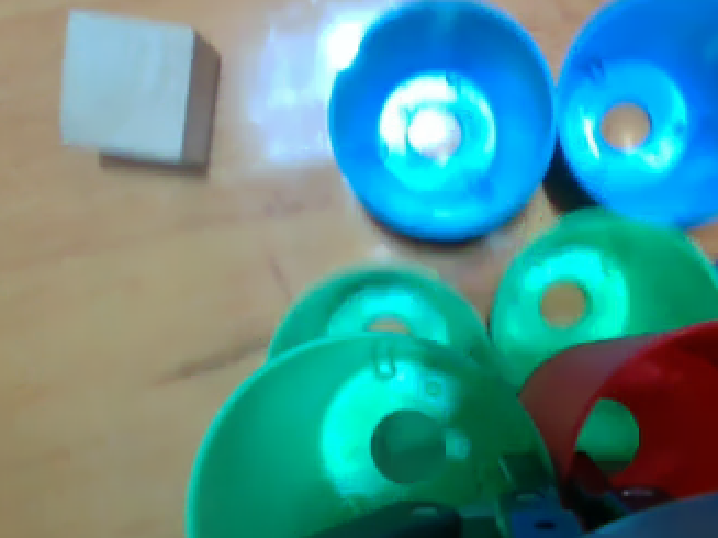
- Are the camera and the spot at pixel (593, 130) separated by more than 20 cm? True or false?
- true
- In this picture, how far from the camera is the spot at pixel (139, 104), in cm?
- 37.3 cm
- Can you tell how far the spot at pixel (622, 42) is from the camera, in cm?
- 38.4 cm
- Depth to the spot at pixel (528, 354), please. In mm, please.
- 412 mm
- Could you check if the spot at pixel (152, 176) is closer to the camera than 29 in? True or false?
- true
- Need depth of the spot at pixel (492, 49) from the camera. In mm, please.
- 367 mm
